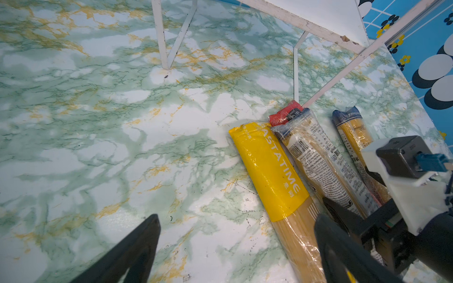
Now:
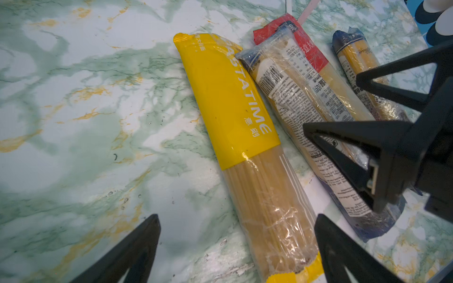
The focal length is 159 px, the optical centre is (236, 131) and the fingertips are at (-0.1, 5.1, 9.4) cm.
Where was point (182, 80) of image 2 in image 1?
[216, 157]
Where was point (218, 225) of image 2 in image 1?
[238, 277]
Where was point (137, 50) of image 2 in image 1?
[187, 136]
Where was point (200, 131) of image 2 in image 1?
[227, 198]
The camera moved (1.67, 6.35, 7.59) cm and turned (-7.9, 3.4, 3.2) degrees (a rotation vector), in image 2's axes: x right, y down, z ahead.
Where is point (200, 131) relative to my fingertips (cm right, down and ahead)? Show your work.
Match in image 1: (227, 198)
Lens distortion: small, but non-square pixels can throw off triangulation
Estimated depth ≈ 18.1 cm
Right of the camera = (x - centre x) × depth / focal length = (200 - 236) × 18.1 / 159 = -4.1 cm
Down from the camera = (y - centre y) × depth / focal length = (131 - 131) × 18.1 / 159 = 0.0 cm
Offset = (right, down, depth) - fingertips = (-4.1, 0.0, 18.1) - (-0.1, 5.1, 9.4) = (-4.0, -5.1, 8.7) cm
Between the fingers? no
